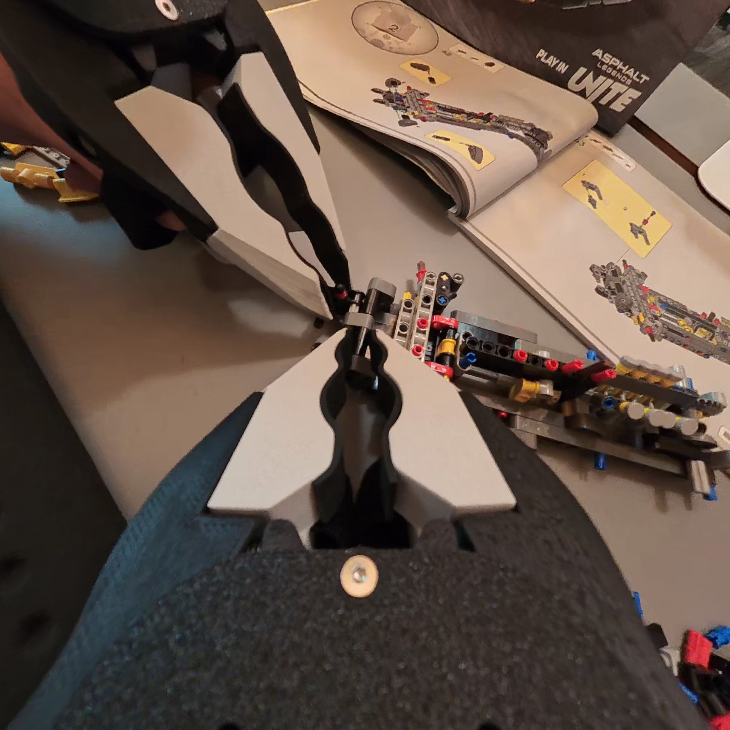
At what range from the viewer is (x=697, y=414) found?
0.522 ft

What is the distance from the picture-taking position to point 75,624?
0.103 m

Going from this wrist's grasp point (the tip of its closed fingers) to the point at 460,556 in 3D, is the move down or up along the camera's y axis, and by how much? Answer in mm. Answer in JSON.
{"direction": "down", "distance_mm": 48}

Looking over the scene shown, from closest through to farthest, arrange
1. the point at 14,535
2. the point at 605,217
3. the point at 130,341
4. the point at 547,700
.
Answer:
the point at 547,700 → the point at 14,535 → the point at 130,341 → the point at 605,217

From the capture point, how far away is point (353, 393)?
0.545 feet

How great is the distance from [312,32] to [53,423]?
14.02 inches

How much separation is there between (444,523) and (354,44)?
0.381 metres

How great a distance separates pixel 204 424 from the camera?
14.9 cm

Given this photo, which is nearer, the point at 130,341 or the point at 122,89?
the point at 122,89

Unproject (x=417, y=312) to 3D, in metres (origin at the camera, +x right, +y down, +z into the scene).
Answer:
(0.027, -0.027, 0.159)

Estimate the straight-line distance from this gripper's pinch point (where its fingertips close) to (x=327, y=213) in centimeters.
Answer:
5.9

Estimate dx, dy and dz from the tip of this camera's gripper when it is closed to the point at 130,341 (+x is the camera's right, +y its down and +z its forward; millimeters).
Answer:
(-120, 3, 5)

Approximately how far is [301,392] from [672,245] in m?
0.320

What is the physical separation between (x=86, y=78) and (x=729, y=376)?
356 millimetres

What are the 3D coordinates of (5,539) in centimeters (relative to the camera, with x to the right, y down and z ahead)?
(-12.6, 6.1, 10.7)

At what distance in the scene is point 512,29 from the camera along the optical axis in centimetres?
27.5

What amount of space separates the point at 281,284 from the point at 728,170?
0.442 m

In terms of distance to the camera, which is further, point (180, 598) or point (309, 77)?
point (309, 77)

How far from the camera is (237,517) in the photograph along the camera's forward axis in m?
0.063

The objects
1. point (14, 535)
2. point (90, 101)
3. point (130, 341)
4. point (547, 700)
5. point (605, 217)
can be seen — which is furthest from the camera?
point (605, 217)

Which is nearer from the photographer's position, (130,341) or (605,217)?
(130,341)

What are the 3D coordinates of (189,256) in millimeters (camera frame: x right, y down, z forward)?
(-103, -64, 179)

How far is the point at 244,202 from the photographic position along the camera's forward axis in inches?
4.57

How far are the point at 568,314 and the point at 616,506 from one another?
0.116 m

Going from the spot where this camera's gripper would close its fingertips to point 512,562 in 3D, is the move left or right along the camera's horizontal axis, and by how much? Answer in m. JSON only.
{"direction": "right", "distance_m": 0.027}

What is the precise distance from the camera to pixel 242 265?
126mm

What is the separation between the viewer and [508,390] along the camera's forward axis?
0.166 m
